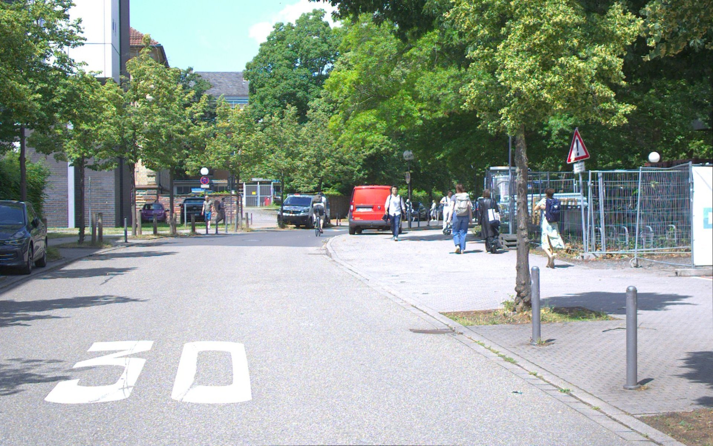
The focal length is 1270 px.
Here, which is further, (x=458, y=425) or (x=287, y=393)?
(x=287, y=393)

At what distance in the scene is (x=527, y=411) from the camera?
30.6 ft

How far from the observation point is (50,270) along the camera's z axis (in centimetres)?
2694

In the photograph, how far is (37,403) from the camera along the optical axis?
936 centimetres

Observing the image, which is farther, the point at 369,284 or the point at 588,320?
the point at 369,284

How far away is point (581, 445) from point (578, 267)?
18.6m

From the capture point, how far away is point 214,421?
8597 millimetres

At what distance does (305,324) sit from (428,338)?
6.38ft

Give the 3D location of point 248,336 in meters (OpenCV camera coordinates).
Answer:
(-1.16, 1.29, 14.01)

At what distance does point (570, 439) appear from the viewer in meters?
8.17

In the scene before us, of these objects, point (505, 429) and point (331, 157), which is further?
point (331, 157)

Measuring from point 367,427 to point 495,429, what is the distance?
867mm

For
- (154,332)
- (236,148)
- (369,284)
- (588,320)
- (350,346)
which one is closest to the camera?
(350,346)

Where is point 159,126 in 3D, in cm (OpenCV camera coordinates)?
(-709, -333, 4630)

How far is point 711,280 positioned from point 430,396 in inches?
513

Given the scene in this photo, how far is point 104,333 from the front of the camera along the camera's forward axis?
46.4ft

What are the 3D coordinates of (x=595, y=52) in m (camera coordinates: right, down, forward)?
(2.80, -1.92, 14.77)

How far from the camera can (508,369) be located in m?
11.6

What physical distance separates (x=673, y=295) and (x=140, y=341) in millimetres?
8740

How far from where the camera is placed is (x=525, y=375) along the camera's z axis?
11.2m

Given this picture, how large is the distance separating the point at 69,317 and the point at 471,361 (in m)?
6.39

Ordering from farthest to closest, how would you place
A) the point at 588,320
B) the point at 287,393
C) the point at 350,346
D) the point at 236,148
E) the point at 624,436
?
the point at 236,148
the point at 588,320
the point at 350,346
the point at 287,393
the point at 624,436

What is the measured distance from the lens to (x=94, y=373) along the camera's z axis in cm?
1088
